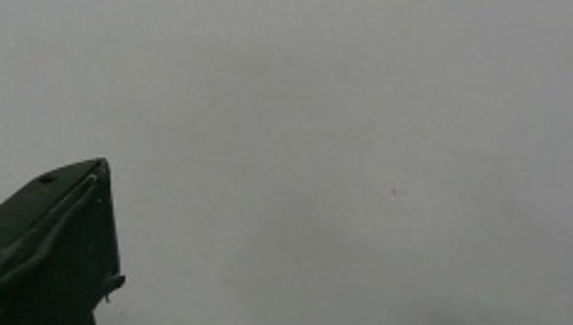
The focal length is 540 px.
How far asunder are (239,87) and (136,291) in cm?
6.5

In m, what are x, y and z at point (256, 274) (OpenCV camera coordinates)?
(-0.007, 0.027, 0.130)

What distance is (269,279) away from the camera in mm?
130

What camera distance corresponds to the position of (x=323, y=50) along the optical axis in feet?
0.548

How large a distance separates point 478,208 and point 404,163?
0.074 feet

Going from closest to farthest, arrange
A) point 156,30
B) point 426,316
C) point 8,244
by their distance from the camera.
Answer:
point 8,244 → point 426,316 → point 156,30

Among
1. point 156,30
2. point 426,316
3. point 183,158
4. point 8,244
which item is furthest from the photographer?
point 156,30

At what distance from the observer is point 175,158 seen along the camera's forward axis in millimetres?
148

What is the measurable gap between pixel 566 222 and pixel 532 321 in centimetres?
2.9

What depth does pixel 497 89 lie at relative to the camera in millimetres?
158

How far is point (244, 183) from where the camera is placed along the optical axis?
143 millimetres

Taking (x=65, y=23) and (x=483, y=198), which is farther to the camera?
(x=65, y=23)

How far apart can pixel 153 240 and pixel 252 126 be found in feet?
0.136

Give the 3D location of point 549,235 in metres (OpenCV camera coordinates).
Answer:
(0.067, 0.019, 0.134)

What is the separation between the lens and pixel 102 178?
0.284 feet

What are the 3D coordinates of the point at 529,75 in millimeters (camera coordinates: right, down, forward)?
(75, -27, 161)

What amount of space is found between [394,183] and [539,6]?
89mm

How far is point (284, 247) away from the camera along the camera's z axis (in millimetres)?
134

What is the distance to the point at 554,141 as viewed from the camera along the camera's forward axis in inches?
5.85

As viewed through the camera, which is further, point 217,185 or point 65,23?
point 65,23

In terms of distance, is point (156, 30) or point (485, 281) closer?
point (485, 281)

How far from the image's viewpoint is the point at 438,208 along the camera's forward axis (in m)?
0.139

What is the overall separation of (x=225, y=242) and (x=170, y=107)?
0.046 m
